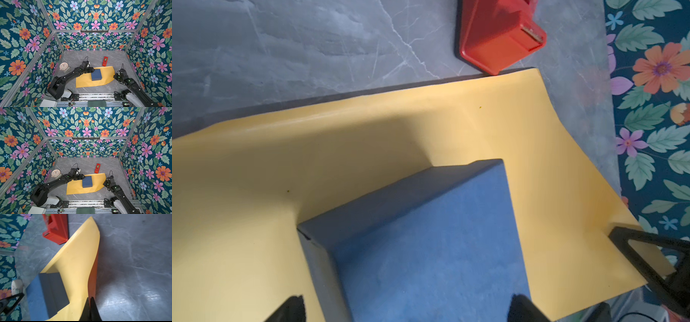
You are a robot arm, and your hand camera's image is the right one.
Does the red tape dispenser at column 497, row 14 lie farther from the camera than the point at column 494, row 185?
yep

Depth of the point at column 316, row 66 from the viewer? Reply in plain English.
In this image, the depth of the point at column 316, row 66 is roughly 6.9 inches.

Where along the depth axis is the point at column 454, row 180, counting from the camera? Reply in plain English.
Along the camera's viewing axis, the point at column 454, row 180 is 6.3 inches out.

From where this photo was taken, how far away is the point at column 504, row 21? Reply in plain English.
The point at column 504, row 21 sits 9.0 inches from the camera.

Please tell me the depth of the point at column 534, row 163 as seen from the camera. Reply in plain English.
Relative to the camera, the point at column 534, row 163 sits at a depth of 13.3 inches.

